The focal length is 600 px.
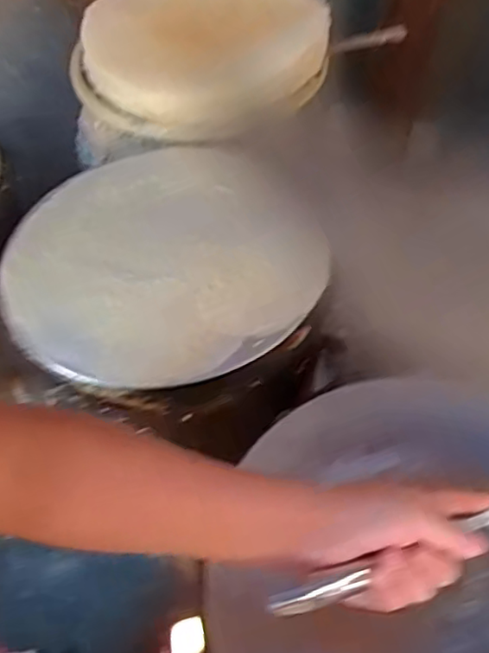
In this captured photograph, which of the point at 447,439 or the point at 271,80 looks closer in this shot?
the point at 447,439

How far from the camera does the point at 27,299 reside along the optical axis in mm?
655

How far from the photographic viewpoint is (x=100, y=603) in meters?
1.275

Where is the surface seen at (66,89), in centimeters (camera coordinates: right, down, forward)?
(-35.1, -46.9, 116.9)

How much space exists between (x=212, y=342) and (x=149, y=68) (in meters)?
0.465

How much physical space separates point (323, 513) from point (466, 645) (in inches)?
7.19

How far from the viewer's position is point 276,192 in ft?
2.374

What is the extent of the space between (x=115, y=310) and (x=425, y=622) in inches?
15.84

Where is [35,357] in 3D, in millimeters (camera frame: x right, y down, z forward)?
(-216, 32, 618)

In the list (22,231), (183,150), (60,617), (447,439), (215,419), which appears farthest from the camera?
(60,617)

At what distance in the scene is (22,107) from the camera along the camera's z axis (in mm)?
1153

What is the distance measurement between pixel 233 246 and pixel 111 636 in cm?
95.1

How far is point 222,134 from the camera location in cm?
87.6

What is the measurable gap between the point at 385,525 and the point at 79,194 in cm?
55.3

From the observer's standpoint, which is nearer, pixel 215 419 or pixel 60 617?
pixel 215 419

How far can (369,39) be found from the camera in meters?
0.918

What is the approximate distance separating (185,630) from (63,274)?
2.856 ft

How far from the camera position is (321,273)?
0.644 meters

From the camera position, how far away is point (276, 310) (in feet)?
2.043

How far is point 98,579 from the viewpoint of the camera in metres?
1.292

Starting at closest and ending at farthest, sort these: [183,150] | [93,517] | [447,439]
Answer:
[93,517]
[447,439]
[183,150]

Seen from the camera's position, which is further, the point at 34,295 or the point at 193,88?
the point at 193,88

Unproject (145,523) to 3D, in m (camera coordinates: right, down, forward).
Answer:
(-0.061, 0.120, 0.372)
